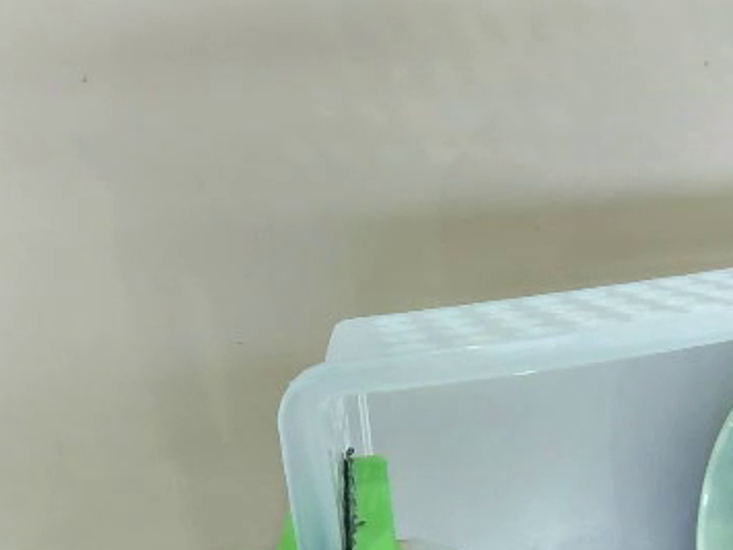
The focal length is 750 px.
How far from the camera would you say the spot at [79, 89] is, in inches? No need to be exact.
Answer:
8 in
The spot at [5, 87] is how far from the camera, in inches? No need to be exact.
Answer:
8 in
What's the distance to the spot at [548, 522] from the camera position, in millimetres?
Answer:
204 mm
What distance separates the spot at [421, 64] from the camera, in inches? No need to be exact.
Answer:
8 in
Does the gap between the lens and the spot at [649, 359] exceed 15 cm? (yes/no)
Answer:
yes
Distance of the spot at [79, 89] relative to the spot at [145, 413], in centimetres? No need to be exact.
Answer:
10 cm
